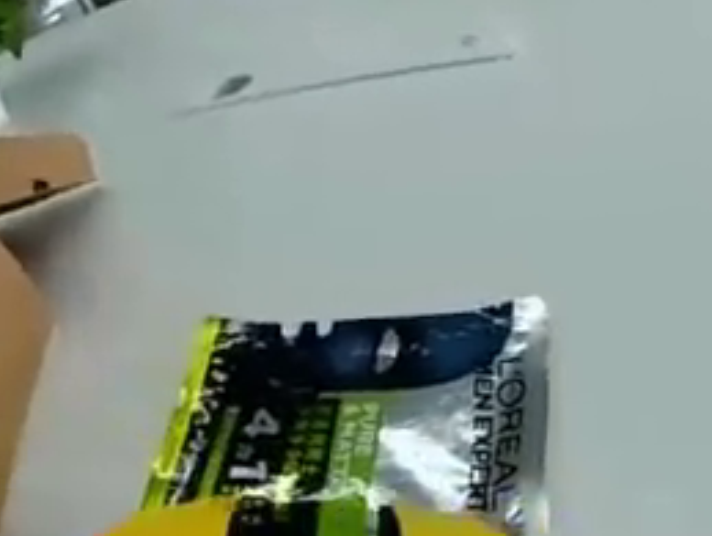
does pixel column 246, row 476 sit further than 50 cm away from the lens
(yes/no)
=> no
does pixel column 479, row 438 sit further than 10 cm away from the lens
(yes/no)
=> yes
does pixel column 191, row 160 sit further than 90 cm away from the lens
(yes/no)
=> no
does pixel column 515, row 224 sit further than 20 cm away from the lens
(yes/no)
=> yes
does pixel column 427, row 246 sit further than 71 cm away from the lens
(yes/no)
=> no
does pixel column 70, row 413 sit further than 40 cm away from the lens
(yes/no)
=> no
